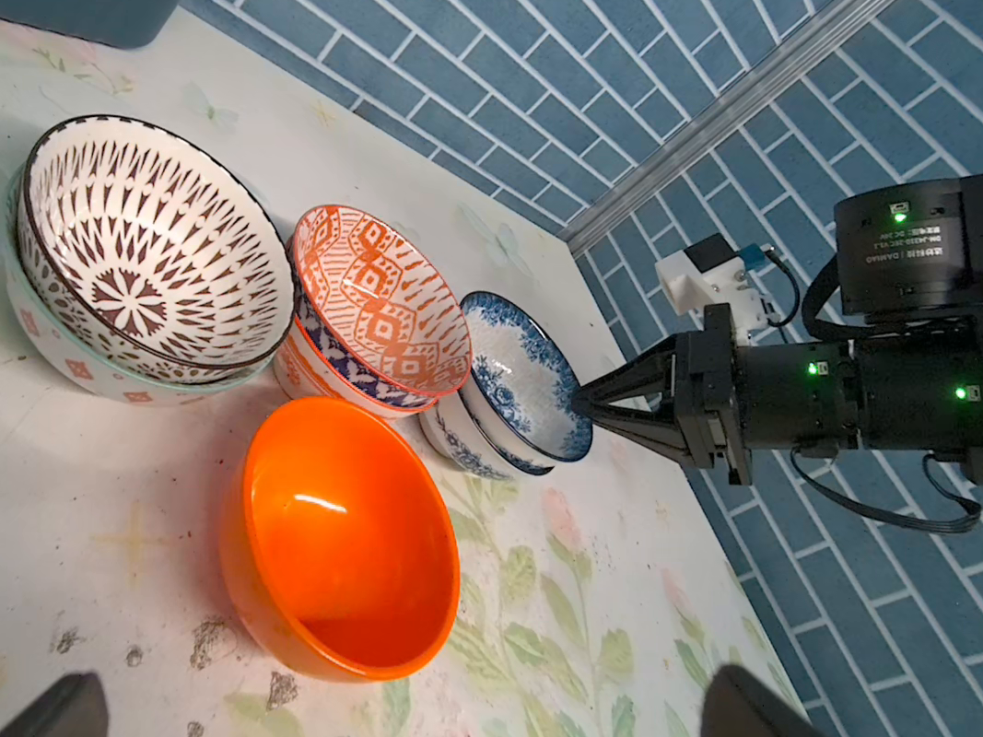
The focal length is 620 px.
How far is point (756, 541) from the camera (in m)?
0.700
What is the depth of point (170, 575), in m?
0.249
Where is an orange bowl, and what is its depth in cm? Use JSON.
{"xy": [349, 532], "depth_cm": 29.7}
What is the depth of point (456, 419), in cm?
36.7
